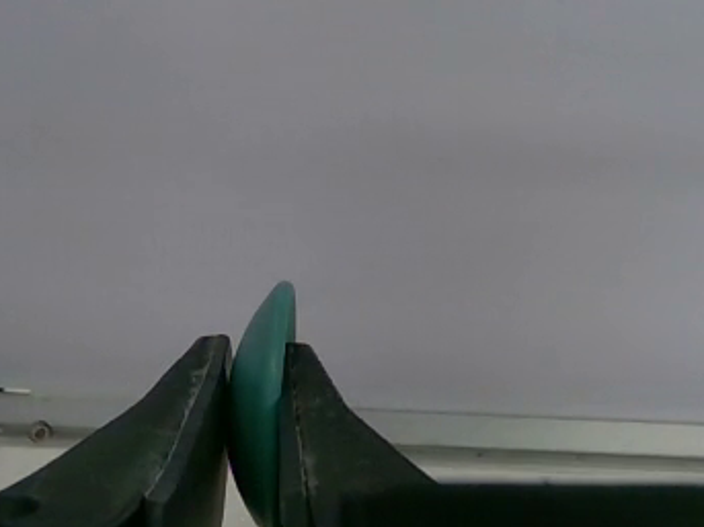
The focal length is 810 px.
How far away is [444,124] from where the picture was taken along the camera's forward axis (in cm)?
27.6

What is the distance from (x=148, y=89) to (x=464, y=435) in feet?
0.955

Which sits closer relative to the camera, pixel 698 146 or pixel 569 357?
pixel 698 146

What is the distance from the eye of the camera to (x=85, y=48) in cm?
25.0

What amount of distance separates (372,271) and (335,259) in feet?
0.060

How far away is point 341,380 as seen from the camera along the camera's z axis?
45.1 centimetres

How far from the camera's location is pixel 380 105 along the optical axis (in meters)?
0.270

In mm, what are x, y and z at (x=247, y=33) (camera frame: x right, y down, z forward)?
(-32, -71, 245)

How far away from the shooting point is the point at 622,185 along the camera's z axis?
0.990 feet

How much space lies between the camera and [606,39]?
0.245m

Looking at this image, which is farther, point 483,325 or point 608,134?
point 483,325

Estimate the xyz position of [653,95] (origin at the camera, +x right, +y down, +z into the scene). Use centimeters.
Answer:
(9.6, -5.4, 26.3)

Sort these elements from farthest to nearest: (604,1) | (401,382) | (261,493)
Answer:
(401,382) → (604,1) → (261,493)

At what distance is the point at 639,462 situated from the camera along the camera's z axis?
46.3 centimetres

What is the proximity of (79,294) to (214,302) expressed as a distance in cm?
6.7

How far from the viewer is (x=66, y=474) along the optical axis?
8.2 centimetres

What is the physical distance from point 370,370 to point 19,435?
0.220 meters
